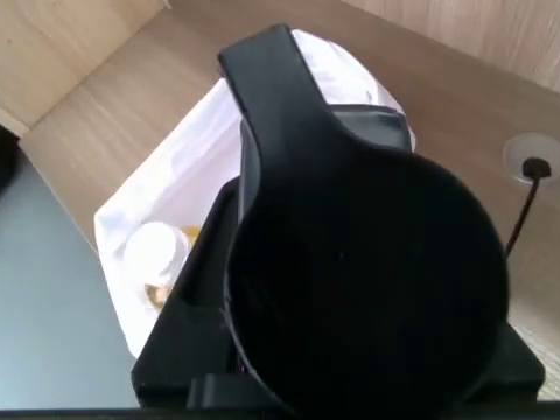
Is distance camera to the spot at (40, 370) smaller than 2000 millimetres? yes
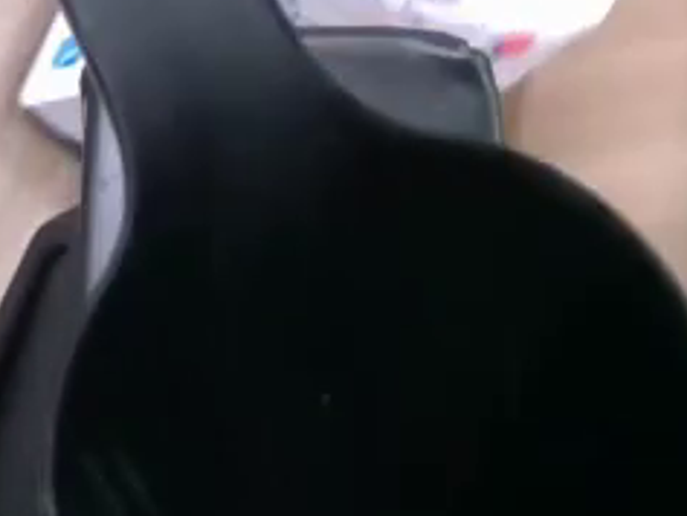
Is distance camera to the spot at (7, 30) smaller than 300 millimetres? no
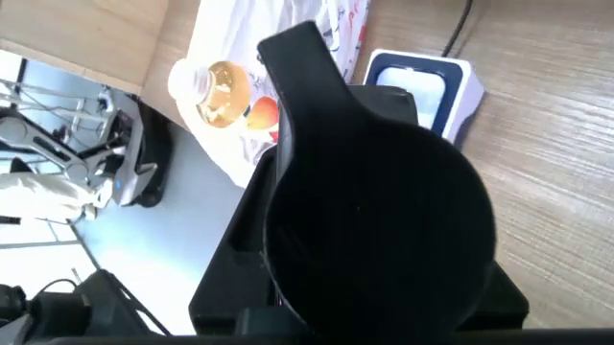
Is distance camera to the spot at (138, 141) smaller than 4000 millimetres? yes
